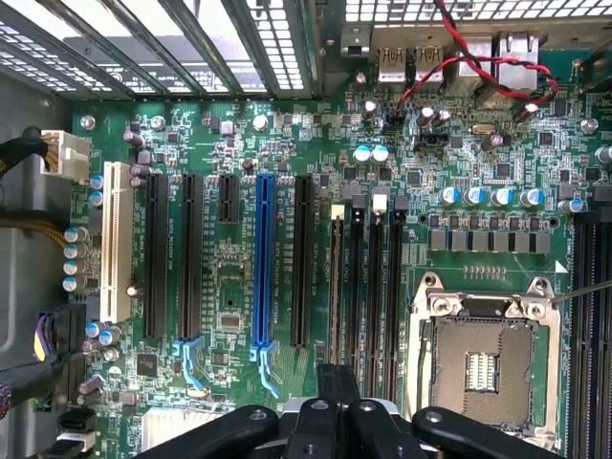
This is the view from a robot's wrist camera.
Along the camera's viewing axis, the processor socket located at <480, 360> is 0.197 meters out.
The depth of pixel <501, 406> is 0.195 meters.
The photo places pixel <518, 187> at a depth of 0.196 meters.
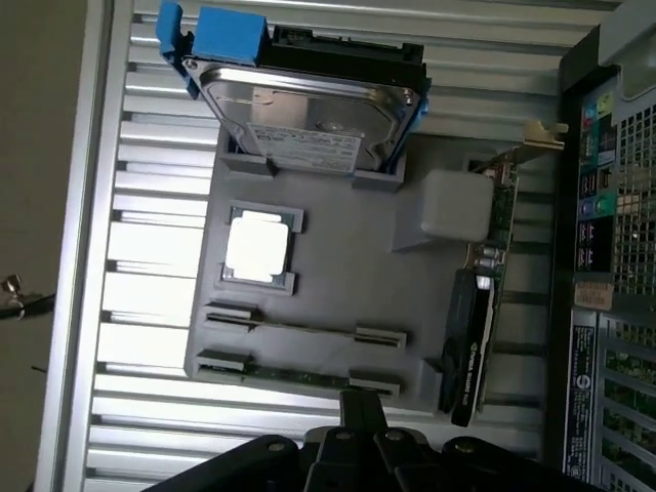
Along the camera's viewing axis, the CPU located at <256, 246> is 0.293 meters out.
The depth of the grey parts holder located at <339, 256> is 0.307 meters.
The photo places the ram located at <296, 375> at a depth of 0.294 meters.
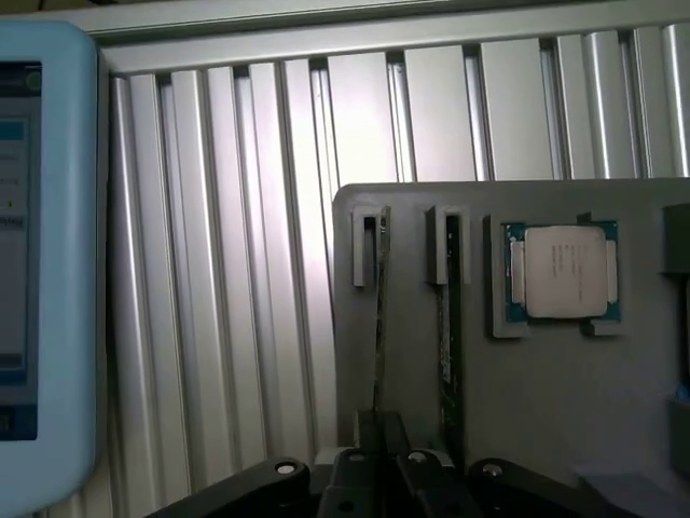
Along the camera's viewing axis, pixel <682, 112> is 0.216 meters out.
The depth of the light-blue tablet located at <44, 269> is 0.180 meters.
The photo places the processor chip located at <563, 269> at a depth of 0.192 meters.
